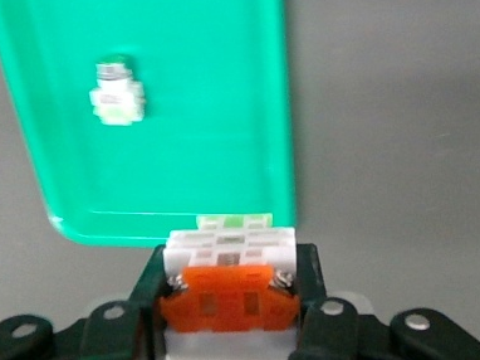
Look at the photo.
Based on the photo, the length of the orange block at (226, 298) is estimated at 3.8 cm.
In reality, the orange block at (226, 298) is 1.8 cm wide.
From the viewpoint of this photo, the orange block at (226, 298) is 12.5 cm away.
